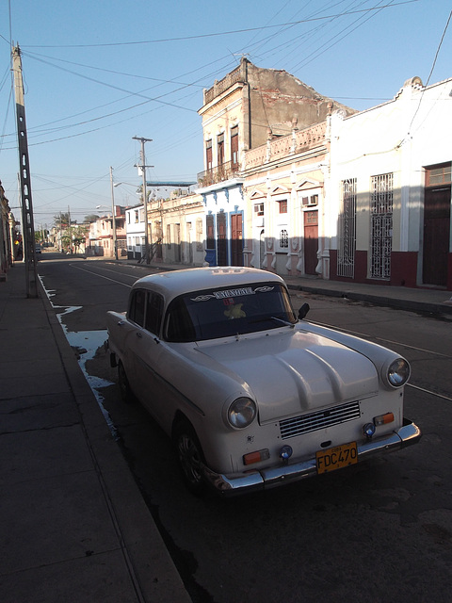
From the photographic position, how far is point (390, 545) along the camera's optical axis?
2.88 meters

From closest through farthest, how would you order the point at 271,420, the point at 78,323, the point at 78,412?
1. the point at 271,420
2. the point at 78,412
3. the point at 78,323

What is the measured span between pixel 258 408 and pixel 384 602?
1205 mm

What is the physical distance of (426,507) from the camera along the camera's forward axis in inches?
128

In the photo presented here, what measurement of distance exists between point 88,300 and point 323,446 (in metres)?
14.1

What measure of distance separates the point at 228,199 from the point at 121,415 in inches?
1038

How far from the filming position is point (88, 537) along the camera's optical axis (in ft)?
9.69

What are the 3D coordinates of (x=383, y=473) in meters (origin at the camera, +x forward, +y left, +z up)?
(3.75, -1.22, -1.33)

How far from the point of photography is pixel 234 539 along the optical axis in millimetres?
3041

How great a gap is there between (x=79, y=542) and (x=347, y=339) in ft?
8.08

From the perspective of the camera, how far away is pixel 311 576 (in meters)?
2.66

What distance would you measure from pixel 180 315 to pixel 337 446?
1710mm

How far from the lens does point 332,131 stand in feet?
64.0

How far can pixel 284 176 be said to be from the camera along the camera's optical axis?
23.4 meters

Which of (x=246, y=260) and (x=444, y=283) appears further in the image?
(x=246, y=260)

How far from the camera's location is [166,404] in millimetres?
3881

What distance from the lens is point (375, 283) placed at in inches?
703

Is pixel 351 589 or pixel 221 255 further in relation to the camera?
pixel 221 255

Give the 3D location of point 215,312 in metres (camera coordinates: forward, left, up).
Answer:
(4.23, 0.09, -0.09)

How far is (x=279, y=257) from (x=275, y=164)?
461 cm

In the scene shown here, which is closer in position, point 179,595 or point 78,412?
point 179,595

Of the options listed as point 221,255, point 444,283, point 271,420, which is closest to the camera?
point 271,420

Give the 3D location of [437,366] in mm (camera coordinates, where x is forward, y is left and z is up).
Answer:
(6805, -2977, -908)
